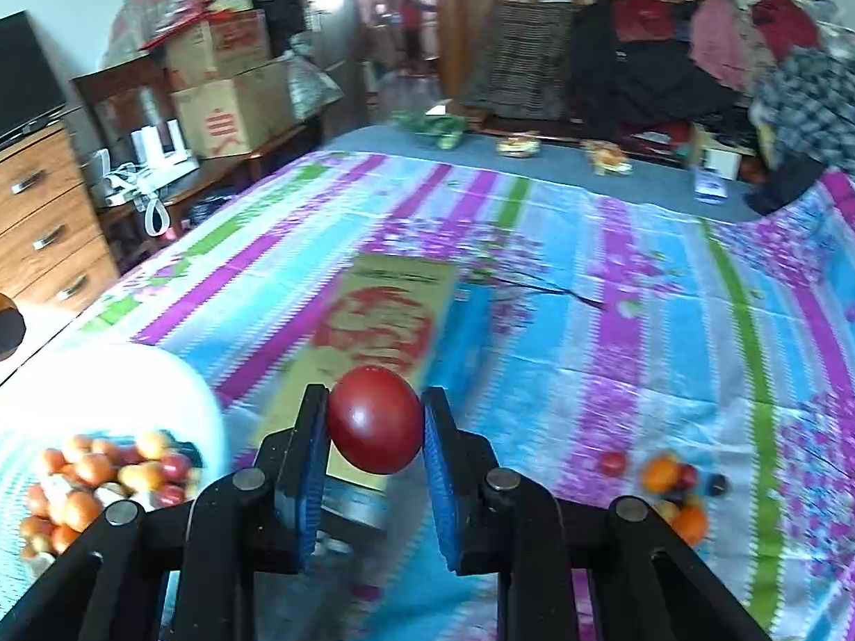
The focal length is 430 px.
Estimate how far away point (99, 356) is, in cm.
40.3
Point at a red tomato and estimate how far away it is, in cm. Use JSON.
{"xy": [374, 418], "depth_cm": 10.7}
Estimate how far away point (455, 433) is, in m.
0.10
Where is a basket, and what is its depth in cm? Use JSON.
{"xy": [115, 391], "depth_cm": 41.4}
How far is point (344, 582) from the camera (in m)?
0.24
